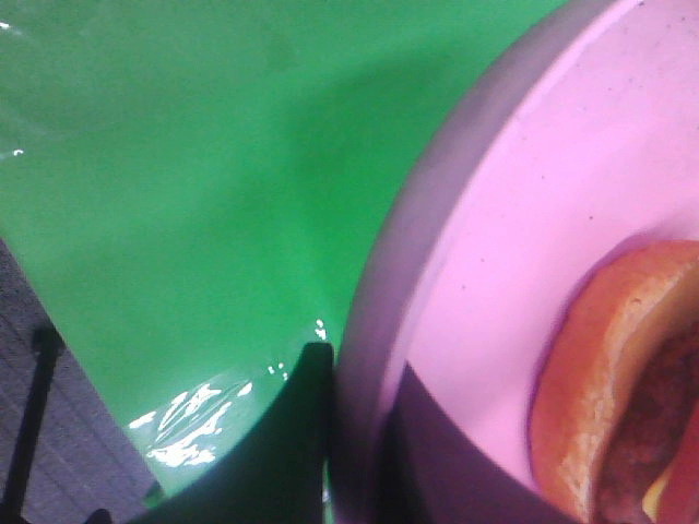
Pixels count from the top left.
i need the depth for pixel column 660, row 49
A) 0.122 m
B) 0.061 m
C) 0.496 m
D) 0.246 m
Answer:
A
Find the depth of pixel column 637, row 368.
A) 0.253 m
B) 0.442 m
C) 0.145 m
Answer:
C
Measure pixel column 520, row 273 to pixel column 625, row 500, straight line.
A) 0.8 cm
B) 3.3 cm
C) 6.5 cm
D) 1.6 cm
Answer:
C
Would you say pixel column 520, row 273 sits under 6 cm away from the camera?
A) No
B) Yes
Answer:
A
